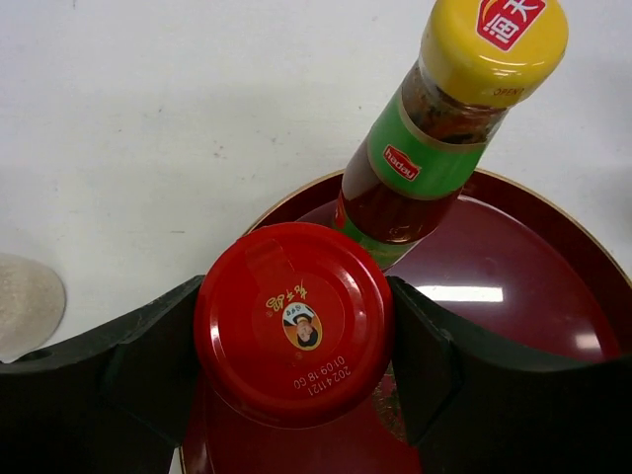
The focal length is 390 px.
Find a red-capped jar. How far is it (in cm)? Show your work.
Pixel: (292, 318)
Opposite edges: (294, 223), (294, 428)
Span in pixels = 428 − 223 = 205 px
Actual span ≈ 6.1 cm
Depth = focal length × actual span / span in pixels = 390 × 6.1 / 205 = 11.6 cm
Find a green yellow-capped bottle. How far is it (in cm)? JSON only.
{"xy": [415, 168], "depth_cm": 13.1}
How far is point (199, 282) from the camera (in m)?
0.123
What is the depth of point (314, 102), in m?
0.303
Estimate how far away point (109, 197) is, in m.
0.277
